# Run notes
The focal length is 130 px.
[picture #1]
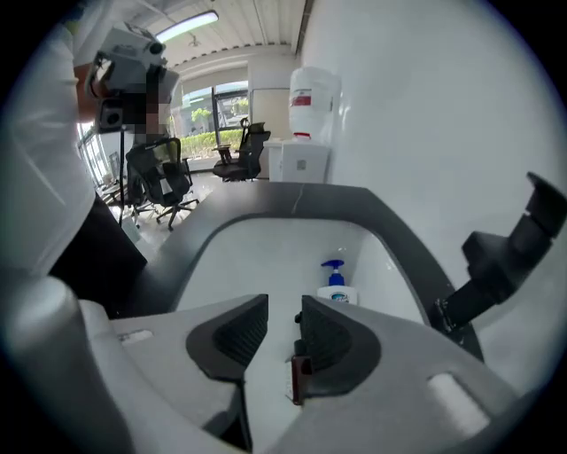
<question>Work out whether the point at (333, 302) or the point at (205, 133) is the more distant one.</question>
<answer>the point at (205, 133)</answer>
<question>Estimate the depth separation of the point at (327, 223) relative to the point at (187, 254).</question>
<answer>roughly 93 millimetres</answer>
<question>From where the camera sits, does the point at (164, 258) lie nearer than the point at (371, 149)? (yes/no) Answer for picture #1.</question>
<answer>yes</answer>
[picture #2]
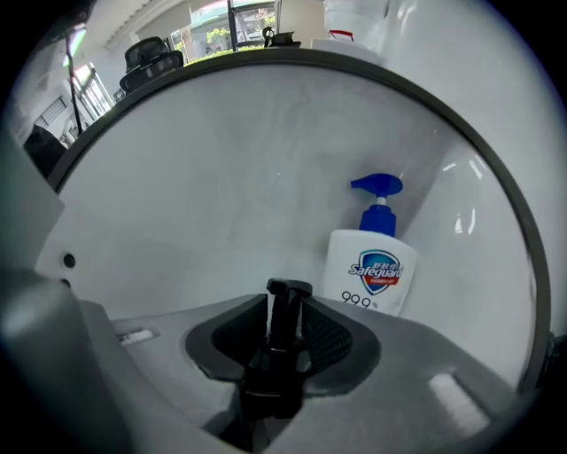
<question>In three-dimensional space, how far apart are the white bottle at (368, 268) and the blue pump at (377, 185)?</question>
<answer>roughly 76 millimetres</answer>
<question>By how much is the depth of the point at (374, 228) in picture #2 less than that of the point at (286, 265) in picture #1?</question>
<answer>179 millimetres</answer>
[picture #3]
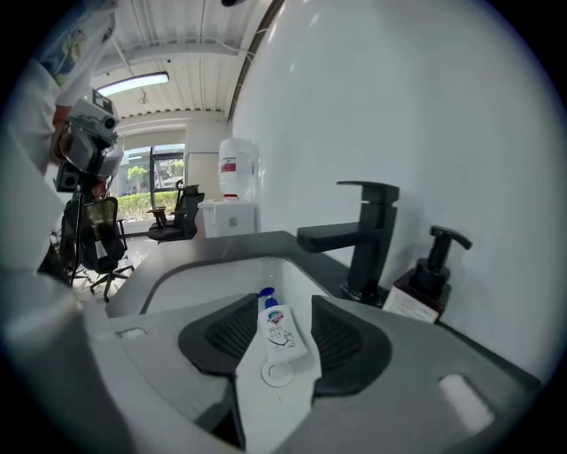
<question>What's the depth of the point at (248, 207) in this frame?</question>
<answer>roughly 917 millimetres</answer>
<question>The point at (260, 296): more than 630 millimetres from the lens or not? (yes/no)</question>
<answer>no</answer>
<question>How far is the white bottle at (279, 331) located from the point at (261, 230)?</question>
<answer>roughly 683 millimetres</answer>
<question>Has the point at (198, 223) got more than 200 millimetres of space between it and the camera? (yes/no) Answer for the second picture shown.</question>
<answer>no</answer>
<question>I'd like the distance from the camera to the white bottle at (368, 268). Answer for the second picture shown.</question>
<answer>roughly 81 millimetres</answer>
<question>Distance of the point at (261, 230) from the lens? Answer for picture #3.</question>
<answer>roughly 870 millimetres</answer>
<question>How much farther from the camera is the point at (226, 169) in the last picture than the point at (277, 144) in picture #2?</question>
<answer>724 millimetres</answer>
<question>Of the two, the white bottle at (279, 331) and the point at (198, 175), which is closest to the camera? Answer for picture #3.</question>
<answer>the white bottle at (279, 331)</answer>
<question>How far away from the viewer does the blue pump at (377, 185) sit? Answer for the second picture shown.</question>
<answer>roughly 105 millimetres</answer>
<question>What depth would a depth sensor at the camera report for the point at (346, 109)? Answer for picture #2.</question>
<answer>roughly 88 millimetres</answer>
